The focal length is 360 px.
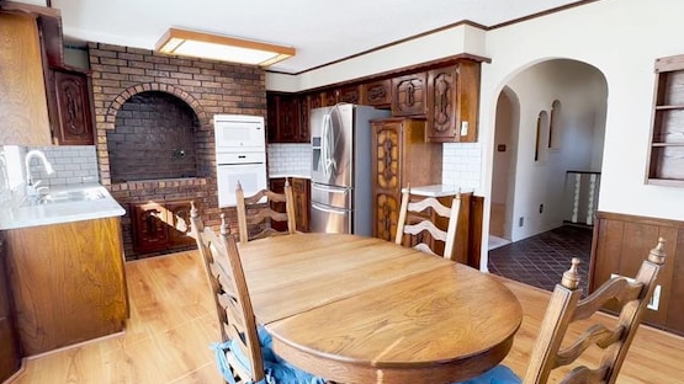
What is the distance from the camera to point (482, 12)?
2954 millimetres

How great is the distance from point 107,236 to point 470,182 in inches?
122

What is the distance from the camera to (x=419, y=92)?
3.63 meters

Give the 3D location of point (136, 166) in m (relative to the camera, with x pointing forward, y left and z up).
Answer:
(4.40, 2.52, 0.31)

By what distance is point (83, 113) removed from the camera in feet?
12.1

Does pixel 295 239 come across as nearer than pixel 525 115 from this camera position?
Yes

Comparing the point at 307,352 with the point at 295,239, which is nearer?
the point at 307,352

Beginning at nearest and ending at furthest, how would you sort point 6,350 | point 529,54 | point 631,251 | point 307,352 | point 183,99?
point 307,352
point 6,350
point 631,251
point 529,54
point 183,99

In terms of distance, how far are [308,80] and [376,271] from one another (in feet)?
13.4

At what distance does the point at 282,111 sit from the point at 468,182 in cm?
304

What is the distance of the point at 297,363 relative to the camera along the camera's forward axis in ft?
3.53

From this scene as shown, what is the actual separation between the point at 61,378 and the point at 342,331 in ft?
6.29

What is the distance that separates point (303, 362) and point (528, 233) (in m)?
4.70

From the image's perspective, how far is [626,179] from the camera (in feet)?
8.46

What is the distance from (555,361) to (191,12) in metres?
3.30

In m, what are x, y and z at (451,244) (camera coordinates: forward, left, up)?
(1.86, -0.57, -0.27)

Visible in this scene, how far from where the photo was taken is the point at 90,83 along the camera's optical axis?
12.3 ft

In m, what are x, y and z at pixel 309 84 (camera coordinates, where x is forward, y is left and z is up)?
(5.11, 0.45, 1.53)

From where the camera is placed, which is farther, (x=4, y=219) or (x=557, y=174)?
(x=557, y=174)

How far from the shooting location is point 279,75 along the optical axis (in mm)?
5215

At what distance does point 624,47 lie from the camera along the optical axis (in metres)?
2.54

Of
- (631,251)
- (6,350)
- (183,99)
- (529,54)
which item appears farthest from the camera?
(183,99)

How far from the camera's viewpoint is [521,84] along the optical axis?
4.45 metres
